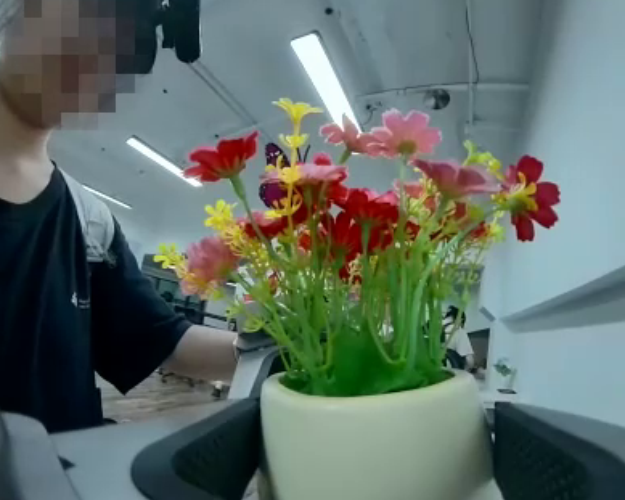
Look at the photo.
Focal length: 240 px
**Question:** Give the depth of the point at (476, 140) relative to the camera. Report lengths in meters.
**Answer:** Approximately 1.99 metres

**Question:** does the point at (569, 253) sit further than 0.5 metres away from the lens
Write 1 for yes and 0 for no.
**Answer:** 1

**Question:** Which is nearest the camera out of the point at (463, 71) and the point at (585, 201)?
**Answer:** The point at (585, 201)

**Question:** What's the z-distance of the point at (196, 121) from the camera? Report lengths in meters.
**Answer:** Approximately 3.36 metres

